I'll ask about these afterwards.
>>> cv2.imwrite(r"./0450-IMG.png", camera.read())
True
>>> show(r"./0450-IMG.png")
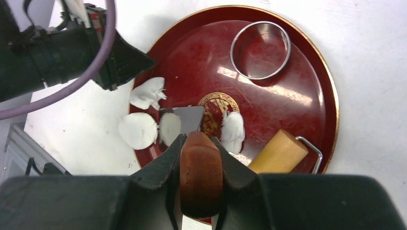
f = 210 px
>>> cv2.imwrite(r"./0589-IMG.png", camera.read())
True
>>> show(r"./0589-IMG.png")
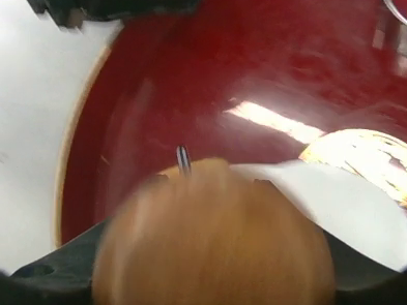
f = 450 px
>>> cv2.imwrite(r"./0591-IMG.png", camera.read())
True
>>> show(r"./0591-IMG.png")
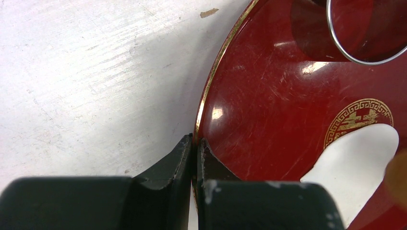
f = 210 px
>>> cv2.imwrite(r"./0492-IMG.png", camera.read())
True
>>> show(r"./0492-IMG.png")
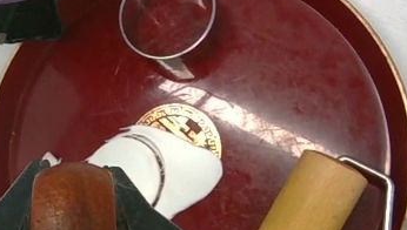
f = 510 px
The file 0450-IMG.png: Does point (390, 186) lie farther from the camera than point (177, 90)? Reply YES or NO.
NO
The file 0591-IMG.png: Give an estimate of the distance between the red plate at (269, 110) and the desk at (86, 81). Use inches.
About 5.0 inches, straight-line.
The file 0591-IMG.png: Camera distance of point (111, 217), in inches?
Approximately 1.2 inches.
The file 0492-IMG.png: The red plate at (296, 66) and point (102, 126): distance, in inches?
That's roughly 5.9 inches.
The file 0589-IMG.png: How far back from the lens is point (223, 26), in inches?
Estimated at 9.8 inches.
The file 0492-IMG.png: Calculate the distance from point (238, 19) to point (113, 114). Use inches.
Straight line: 4.6 inches.
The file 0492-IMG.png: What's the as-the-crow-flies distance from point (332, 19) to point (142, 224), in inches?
Looks like 12.1 inches.
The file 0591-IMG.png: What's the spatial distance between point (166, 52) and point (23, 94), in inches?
It comes to 3.5 inches.
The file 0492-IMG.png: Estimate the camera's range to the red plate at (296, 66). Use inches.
Its depth is about 14.8 inches.
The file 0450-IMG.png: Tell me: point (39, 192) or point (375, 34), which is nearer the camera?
Point (39, 192).
